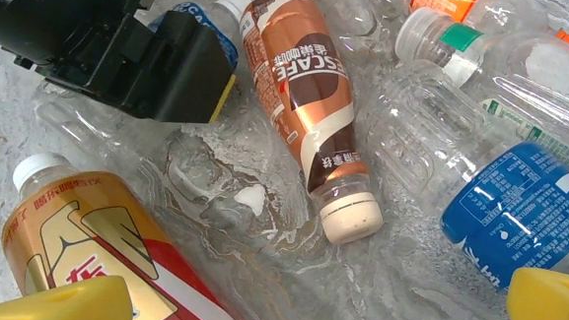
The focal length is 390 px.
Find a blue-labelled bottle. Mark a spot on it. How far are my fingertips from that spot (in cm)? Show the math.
Where the fingertips would meet: at (319, 290), depth ≈ 9.3 cm
Blue-labelled bottle: at (509, 204), depth ≈ 16.3 cm
Ahead = object depth - fingertip depth = 16.3 - 9.3 = 7.0 cm
Right of the fingertips ≈ 8.2 cm
Down from the fingertips ≈ -1.0 cm
Total distance = √(ahead² + right² + down²) = √(7.0² + 8.2² + (-1.0)²) = 10.8 cm
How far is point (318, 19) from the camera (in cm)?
24.7
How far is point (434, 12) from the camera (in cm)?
25.5
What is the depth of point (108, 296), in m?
0.086
